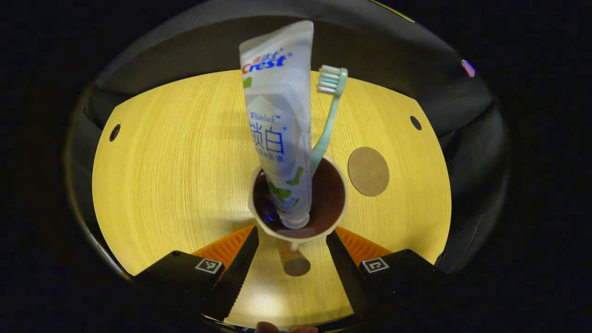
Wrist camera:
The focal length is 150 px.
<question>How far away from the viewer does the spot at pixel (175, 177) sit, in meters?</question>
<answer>Estimated at 0.17 m.</answer>
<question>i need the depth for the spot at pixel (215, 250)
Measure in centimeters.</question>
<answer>I'd say 9 cm.</answer>
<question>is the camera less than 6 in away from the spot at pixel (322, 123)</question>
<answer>No.</answer>
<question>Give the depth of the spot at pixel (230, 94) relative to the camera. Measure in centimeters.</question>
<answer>Depth: 24 cm.</answer>
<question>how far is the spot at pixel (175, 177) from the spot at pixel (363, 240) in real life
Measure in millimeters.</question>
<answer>About 260 mm, straight-line.</answer>
